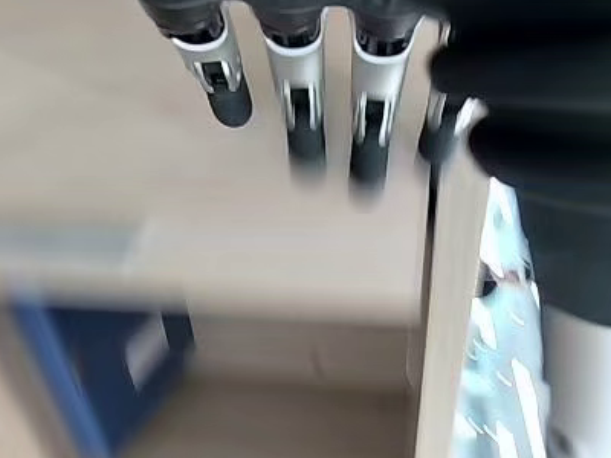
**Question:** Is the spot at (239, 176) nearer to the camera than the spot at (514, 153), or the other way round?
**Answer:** the spot at (514, 153)

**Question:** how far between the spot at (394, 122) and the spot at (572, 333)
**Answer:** ~10.6cm

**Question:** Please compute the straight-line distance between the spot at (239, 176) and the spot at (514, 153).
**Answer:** ~13.2cm

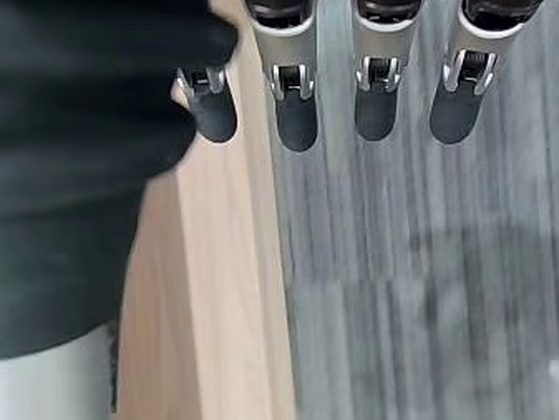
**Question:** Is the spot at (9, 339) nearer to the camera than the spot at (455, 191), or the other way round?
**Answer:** the spot at (9, 339)

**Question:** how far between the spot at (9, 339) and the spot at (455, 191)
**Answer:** ~61.3cm

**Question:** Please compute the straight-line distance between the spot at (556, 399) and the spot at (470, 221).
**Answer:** ~22.0cm

